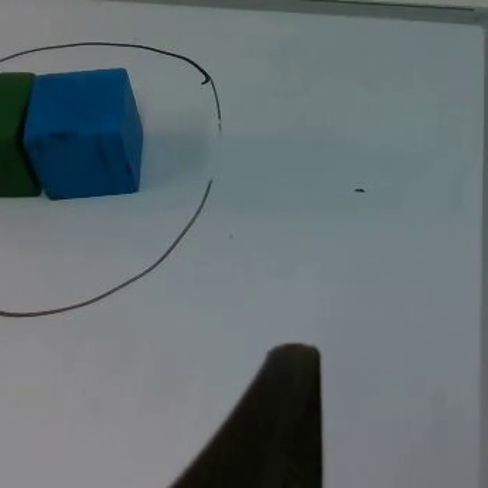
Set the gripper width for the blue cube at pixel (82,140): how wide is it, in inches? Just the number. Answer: 2.7
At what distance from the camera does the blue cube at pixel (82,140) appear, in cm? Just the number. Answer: 44.1
